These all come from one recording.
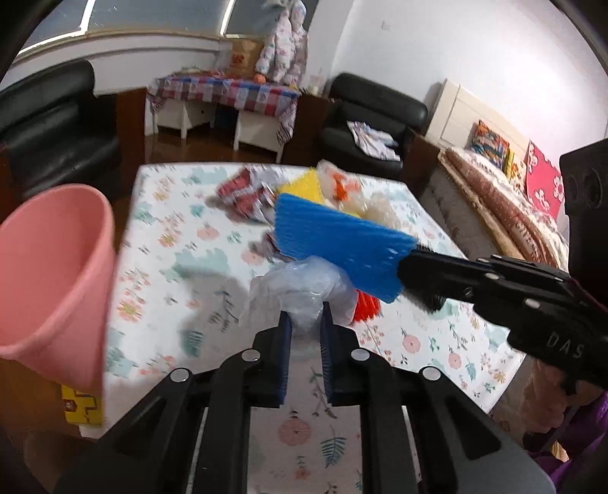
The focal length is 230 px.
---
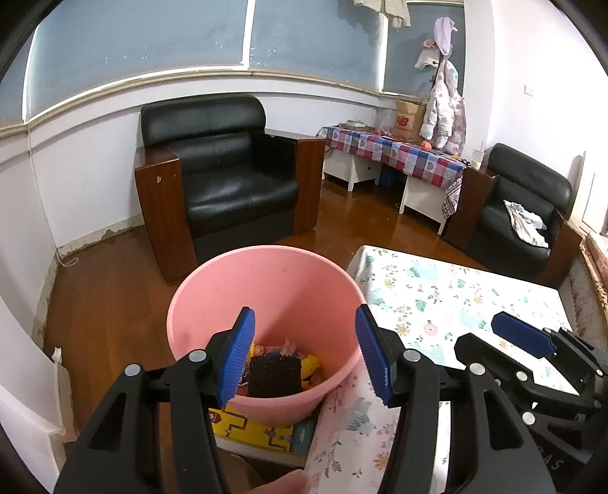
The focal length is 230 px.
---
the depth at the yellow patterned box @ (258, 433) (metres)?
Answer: 0.301
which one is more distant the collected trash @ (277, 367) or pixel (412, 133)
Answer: pixel (412, 133)
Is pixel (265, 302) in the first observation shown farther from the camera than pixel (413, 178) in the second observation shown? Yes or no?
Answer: no
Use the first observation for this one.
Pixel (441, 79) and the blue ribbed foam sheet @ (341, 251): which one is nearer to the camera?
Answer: blue ribbed foam sheet @ (341, 251)
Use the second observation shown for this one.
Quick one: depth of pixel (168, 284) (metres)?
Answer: 0.932
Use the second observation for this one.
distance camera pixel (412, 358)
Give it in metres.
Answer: 0.074
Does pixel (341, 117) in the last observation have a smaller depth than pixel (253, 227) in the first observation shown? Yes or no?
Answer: no
